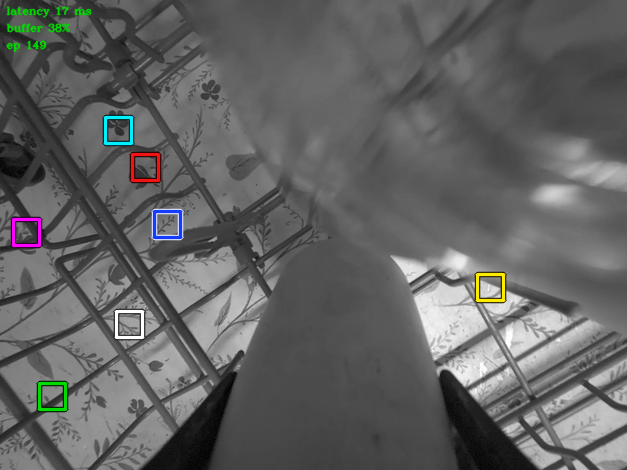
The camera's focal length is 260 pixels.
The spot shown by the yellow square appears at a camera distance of 18.5 centimetres.
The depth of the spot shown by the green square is 23.9 centimetres.
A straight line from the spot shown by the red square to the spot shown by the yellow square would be 27.1 centimetres long.
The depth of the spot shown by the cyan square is 20.9 centimetres.
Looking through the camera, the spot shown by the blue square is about 21.2 centimetres away.
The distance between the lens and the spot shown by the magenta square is 22.6 centimetres.
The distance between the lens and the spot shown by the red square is 20.9 centimetres.
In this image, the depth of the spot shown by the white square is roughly 22.4 centimetres.
